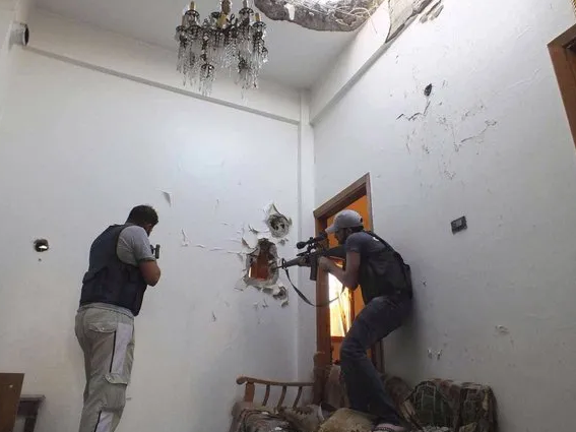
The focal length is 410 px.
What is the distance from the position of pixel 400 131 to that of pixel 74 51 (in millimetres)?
2830

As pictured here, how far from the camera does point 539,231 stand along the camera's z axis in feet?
5.79

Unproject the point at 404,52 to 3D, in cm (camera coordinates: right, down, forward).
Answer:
(85, -119, 296)

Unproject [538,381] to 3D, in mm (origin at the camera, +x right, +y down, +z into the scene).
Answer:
(1023, 675, 1671)

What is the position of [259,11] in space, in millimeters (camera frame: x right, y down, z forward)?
(-235, -1697, 3419)

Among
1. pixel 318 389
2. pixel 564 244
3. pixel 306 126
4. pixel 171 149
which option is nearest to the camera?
pixel 564 244

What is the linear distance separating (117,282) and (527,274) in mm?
1969

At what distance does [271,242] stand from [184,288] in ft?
2.87

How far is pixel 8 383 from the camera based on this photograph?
1984 millimetres

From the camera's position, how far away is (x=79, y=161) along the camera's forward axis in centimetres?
329

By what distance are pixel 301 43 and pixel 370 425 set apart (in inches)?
126

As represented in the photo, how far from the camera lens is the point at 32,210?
3.03 m

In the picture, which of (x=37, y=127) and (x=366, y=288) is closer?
(x=366, y=288)

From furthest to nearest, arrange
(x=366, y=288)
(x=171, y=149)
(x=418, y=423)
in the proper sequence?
(x=171, y=149), (x=366, y=288), (x=418, y=423)

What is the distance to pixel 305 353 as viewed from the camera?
3.47 m

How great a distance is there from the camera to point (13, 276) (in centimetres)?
287

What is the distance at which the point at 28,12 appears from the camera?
344 centimetres

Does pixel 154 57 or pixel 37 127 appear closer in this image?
pixel 37 127

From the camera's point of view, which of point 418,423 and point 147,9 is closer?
point 418,423

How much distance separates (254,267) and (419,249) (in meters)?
1.61

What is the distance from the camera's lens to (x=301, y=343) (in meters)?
3.53

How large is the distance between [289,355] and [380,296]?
1.49 m

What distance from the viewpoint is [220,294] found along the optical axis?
11.3ft
